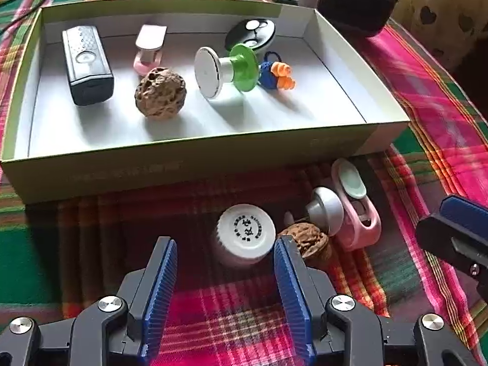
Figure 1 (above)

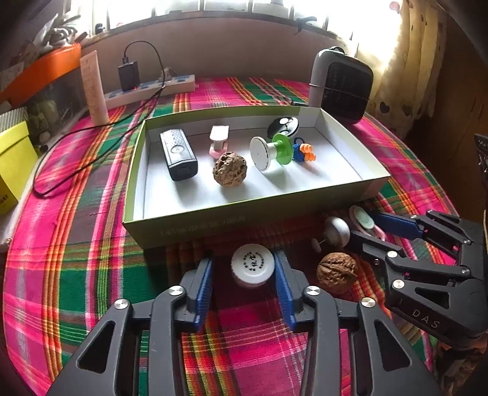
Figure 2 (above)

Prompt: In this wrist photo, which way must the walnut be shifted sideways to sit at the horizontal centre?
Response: left

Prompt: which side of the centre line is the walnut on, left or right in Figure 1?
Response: left

